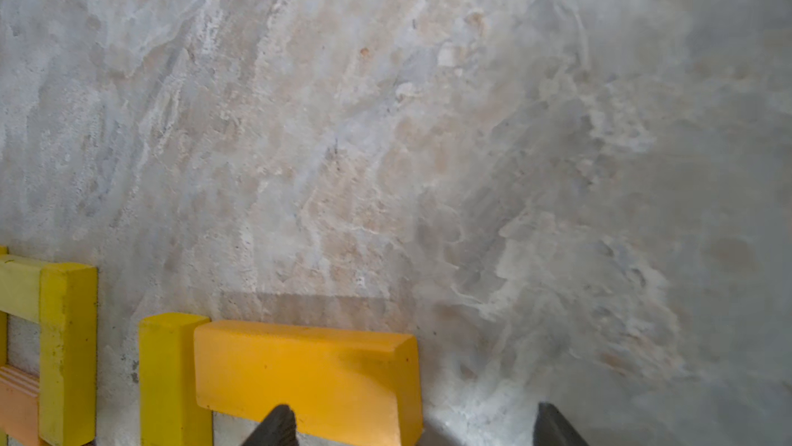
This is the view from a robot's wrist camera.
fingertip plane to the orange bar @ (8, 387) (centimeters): 9.8
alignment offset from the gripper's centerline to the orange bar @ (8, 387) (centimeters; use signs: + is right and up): [-25.1, -11.1]
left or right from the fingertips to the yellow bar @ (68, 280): left
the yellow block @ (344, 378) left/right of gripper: left
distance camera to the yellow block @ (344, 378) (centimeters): 11.6
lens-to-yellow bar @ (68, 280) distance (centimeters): 20.0
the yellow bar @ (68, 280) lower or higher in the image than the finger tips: higher
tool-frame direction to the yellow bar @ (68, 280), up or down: down
